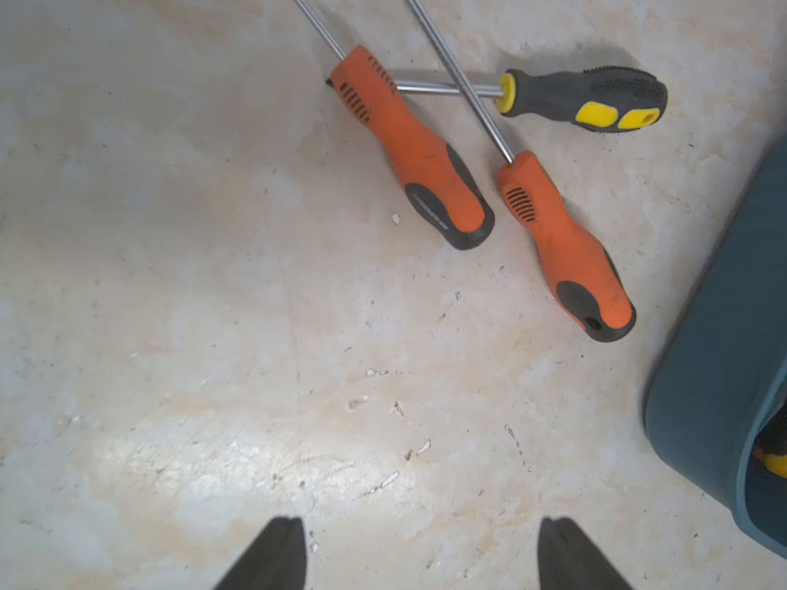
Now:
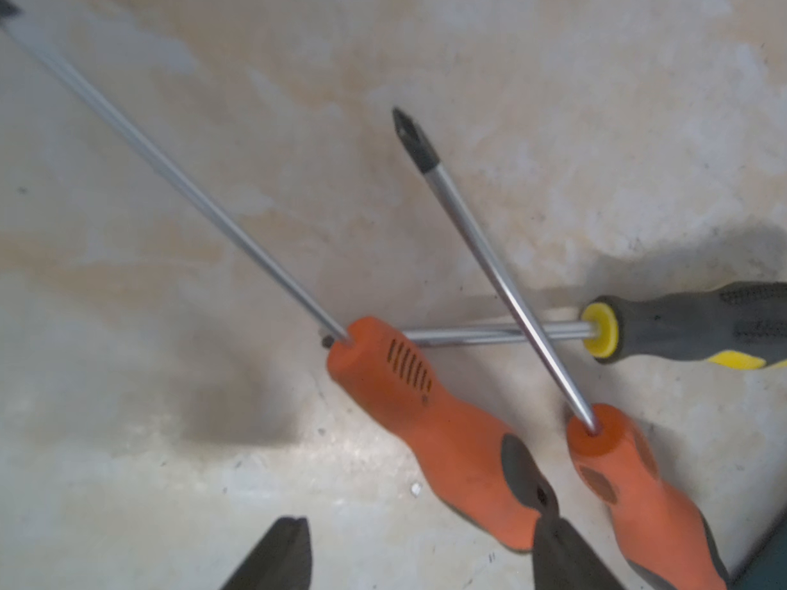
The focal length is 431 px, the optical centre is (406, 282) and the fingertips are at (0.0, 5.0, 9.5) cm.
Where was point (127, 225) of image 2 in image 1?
out of view
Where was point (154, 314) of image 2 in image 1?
[223, 48]
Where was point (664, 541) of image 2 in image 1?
[574, 253]
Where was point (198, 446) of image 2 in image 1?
[249, 151]
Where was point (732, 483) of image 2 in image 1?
[638, 267]
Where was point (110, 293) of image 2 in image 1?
[198, 28]
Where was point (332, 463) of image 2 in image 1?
[337, 182]
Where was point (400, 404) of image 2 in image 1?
[378, 99]
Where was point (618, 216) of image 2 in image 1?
[510, 24]
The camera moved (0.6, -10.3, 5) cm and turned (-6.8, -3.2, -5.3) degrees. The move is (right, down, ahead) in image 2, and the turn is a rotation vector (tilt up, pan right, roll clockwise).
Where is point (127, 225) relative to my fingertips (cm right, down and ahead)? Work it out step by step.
Match in image 1: out of view, so can't triangulate
Depth ≈ 8.3 cm
Right of the camera = (x - centre x) * depth / focal length = (127 - 406) * 8.3 / 431 = -5.4 cm
Down from the camera = (y - centre y) * depth / focal length = (225 - 282) * 8.3 / 431 = -1.1 cm
Offset = (right, down, depth) - fingertips = (-5.4, -1.1, 8.3) - (0.0, 5.0, 9.5) = (-5.4, -6.1, -1.2) cm
Would closing now pinch that exact spot? no
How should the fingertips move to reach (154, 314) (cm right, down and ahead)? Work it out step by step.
Match in image 1: (223, 48)
Lens distortion: small
Without the rotation = (223, 48) rotated by (6.8, 3.2, 5.3) degrees = (264, -33)
Disparity in y = -33 - 314 = -347 px
Pixels from centre = -33 - 282 = -315 px
Depth = (focal length * move down - pixels from centre * move ahead) / disparity = (431 * (-10.3) - (-315) * 5) / (-347) = (-4439.3 - (-1575)) / (-347) = -2864.3 / (-347) = 8.3 cm
Right of the camera = (x - centre x) * depth / focal length = (154 - 406) * 8.3 / 431 = -4.9 cm
Down from the camera = (y - centre y) * depth / focal length = (314 - 282) * 8.3 / 431 = 0.6 cm
Offset = (right, down, depth) - fingertips = (-4.9, 0.6, 8.3) - (0.0, 5.0, 9.5) = (-4.9, -4.4, -1.2) cm
Would closing now pinch that exact spot? no
